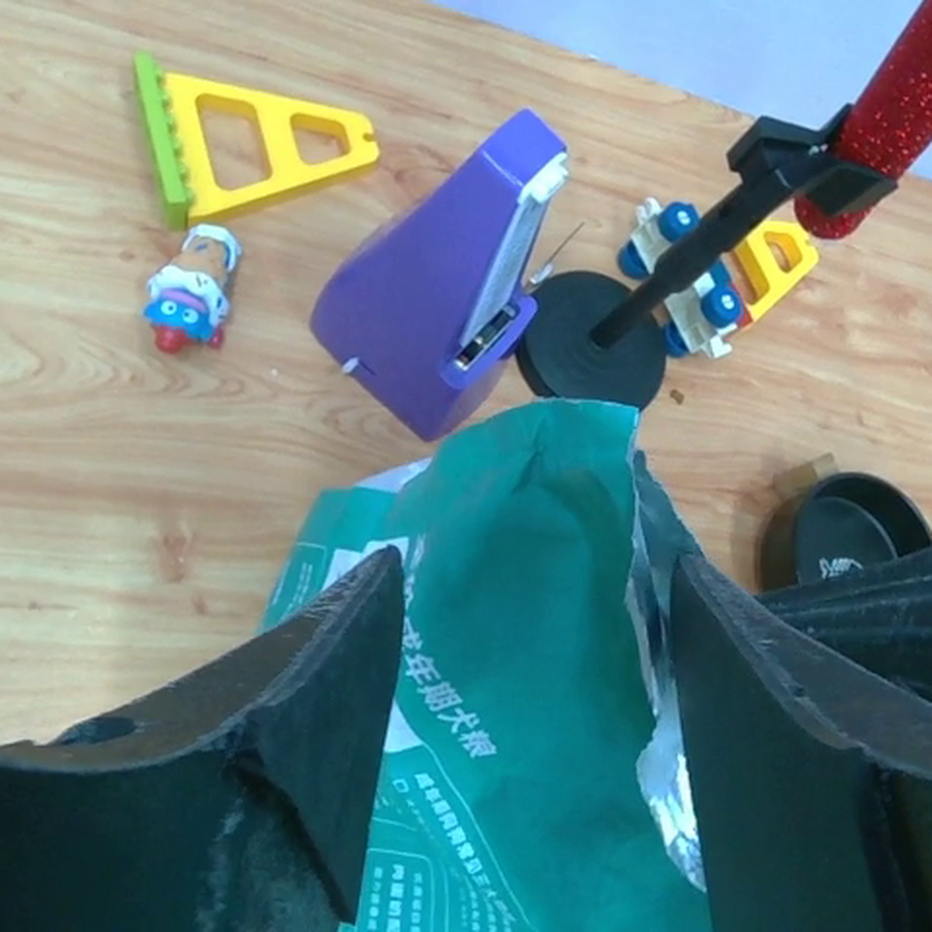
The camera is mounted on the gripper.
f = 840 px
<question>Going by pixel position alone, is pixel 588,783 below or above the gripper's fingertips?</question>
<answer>Below.</answer>
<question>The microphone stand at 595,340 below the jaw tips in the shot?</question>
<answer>No.</answer>
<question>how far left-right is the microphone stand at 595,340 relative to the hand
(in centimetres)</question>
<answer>Right: 3.3 centimetres.</answer>
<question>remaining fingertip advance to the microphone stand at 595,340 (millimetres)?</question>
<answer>338 millimetres.</answer>
